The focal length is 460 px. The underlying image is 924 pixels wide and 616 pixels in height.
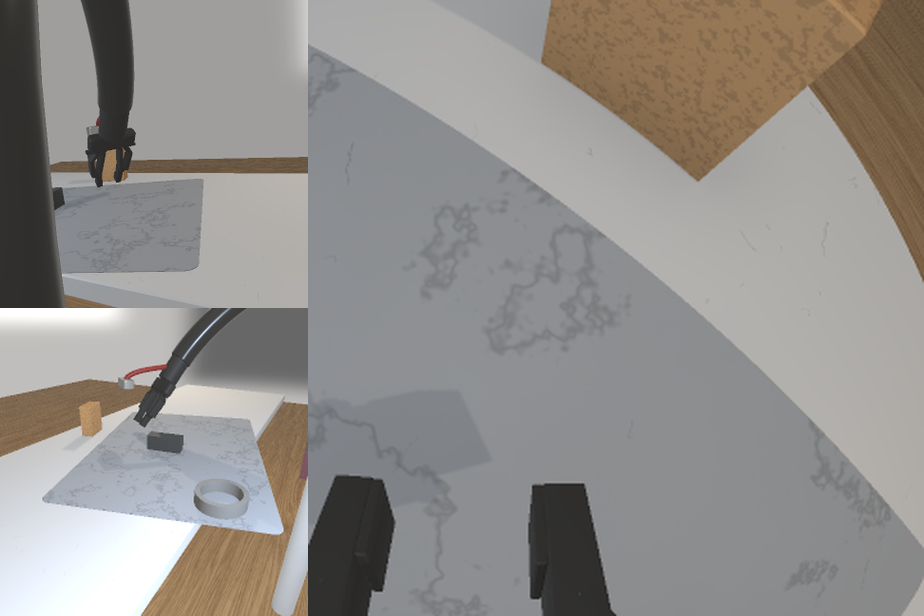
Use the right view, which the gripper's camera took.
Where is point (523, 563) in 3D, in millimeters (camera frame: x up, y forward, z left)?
(-78, 123, 26)

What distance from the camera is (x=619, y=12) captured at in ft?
0.345

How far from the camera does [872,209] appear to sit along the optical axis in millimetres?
177

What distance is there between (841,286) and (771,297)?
3.5cm

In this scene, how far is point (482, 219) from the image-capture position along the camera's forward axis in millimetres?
132

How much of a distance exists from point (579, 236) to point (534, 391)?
4.9 centimetres

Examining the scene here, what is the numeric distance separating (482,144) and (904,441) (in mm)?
203

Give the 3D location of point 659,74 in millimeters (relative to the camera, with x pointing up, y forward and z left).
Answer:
(66, 118, -15)

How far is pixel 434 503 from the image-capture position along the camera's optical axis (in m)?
0.118

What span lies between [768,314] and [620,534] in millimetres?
88

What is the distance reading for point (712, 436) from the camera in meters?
0.143

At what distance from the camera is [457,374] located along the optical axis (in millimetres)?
125

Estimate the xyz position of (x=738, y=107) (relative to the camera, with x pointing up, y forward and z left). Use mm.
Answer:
(53, 112, -34)

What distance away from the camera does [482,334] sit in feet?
0.419

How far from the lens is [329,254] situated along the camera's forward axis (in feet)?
0.388

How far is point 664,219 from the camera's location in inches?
5.83
